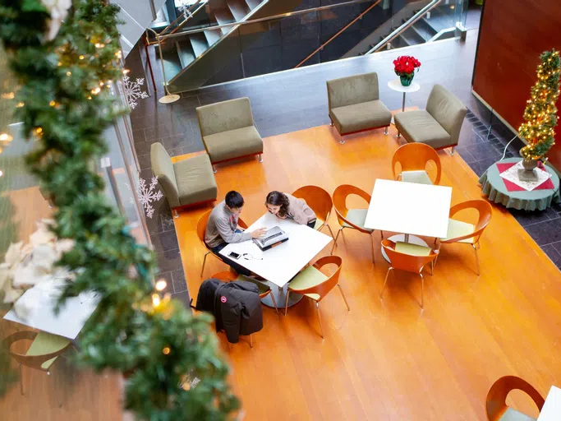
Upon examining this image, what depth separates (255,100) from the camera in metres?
10.2

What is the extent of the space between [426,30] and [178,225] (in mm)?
7213

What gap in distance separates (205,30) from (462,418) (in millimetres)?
8079

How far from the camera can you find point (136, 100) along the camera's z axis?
10.4 m

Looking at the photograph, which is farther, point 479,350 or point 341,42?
point 341,42

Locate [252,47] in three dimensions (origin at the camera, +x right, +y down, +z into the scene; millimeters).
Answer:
(-538, -3143, 10494)

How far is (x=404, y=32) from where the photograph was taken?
1141 cm

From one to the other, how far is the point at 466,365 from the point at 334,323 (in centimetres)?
144

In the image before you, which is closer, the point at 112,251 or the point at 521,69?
the point at 112,251

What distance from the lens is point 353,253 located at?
695 cm

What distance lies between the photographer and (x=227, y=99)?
1028cm

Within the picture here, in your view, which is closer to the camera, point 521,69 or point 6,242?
point 6,242

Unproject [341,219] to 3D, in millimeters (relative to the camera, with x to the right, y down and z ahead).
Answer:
(748, 116, 6693)

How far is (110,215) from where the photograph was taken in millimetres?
1591

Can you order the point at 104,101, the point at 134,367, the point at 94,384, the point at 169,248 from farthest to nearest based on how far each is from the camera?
the point at 169,248
the point at 94,384
the point at 104,101
the point at 134,367

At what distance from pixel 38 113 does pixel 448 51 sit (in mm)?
10763

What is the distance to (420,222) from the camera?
20.4 ft

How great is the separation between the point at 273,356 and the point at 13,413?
4.26 meters

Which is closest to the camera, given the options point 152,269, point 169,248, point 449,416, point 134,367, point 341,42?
point 134,367

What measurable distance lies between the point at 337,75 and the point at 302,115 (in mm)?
1655

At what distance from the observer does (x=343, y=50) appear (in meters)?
11.2

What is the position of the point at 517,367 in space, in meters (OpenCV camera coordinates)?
(2.43, 1.61, 5.55)

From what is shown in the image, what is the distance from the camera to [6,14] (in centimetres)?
189
